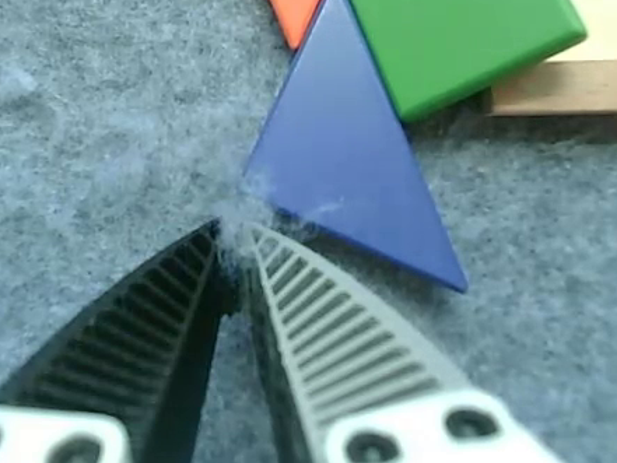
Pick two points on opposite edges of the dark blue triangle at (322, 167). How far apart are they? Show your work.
Actual span ~ 3.0 cm
Endpoints: (259, 194), (404, 133)
Span in the image = sqrt((404 - 259)**2 + (194 - 133)**2) = 157 px
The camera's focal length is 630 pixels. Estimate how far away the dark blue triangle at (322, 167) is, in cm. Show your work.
Depth = focal length * actual span / span in the image = 630 * 3.0 / 157 = 12.0 cm
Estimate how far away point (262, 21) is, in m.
0.13
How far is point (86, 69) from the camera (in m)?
0.14
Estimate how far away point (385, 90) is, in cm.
12.2
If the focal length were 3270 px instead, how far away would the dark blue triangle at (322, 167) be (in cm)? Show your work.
Depth = focal length * actual span / span in the image = 3270 * 3.0 / 157 = 62.5 cm
